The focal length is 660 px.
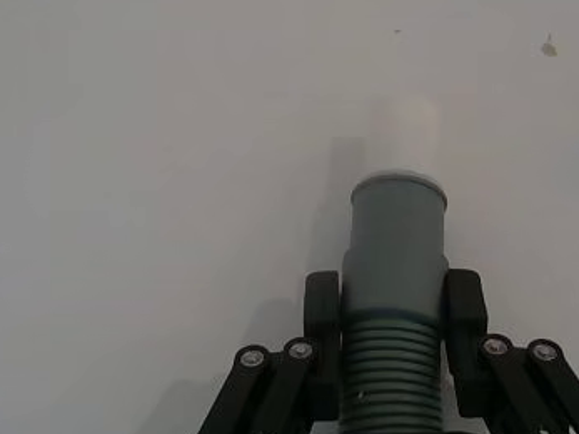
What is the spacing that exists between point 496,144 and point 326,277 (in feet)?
0.234

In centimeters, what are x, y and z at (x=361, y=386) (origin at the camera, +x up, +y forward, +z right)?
(-3.8, 14.6, 1.6)

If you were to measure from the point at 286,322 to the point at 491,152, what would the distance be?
78 millimetres

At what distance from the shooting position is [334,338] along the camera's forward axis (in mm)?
149

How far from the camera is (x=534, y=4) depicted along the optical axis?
0.726 ft

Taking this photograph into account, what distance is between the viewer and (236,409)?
0.137 m

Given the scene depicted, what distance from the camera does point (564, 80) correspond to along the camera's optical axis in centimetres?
20.3

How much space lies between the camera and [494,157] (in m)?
0.190

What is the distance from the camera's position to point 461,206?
182 mm

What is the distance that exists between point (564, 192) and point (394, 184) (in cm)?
5.4

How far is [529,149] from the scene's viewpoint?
19.1 cm

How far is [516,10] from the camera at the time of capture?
22.1cm

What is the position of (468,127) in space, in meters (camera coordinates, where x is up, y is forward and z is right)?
(0.027, 0.196, 0.055)

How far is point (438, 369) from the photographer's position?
0.485 feet

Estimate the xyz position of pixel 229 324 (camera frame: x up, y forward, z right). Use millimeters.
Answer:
(-30, 187, -16)
